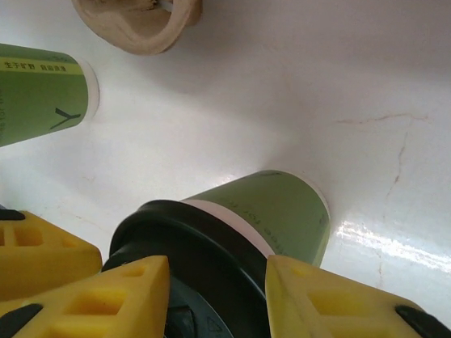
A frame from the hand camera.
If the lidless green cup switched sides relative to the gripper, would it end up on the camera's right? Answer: yes
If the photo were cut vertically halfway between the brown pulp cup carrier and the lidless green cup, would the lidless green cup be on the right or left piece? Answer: left
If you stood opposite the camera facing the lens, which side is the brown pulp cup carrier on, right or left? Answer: right
